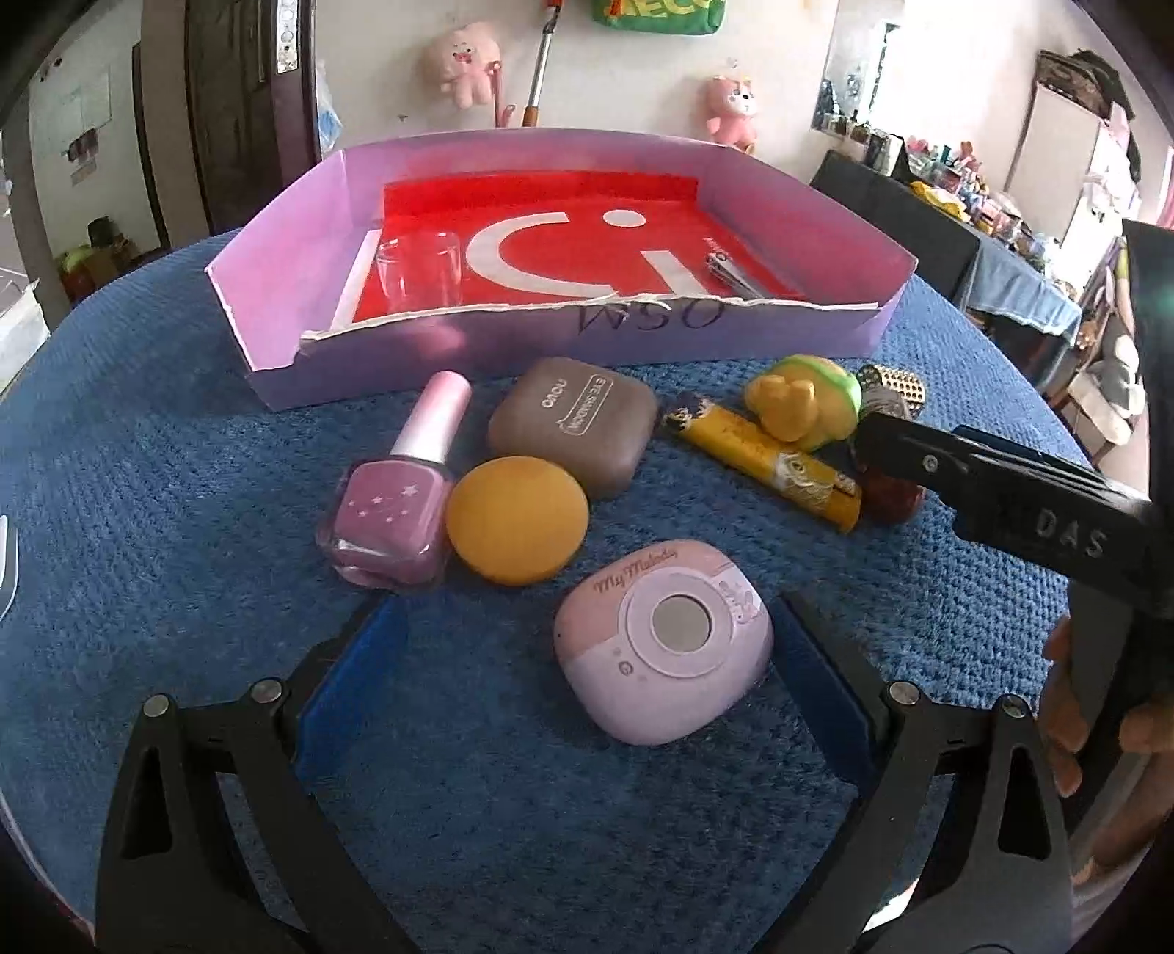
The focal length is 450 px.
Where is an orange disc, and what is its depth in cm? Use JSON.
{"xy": [518, 529], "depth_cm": 11.1}
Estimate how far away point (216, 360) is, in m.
0.169
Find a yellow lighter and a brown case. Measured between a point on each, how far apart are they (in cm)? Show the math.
Yellow lighter: at (764, 459), depth ≈ 14.4 cm
Brown case: at (573, 423), depth ≈ 13.5 cm
Difference across the image ≈ 6.4 cm
Depth difference = 14.4 − 13.5 = 0.9 cm
Total distance = √(difference across the image² + depth difference²) = √(6.4² + 0.9²) = 6.5 cm
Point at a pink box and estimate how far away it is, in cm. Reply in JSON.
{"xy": [514, 338], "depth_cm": 14.9}
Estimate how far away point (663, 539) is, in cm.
13.2
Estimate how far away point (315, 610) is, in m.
0.105
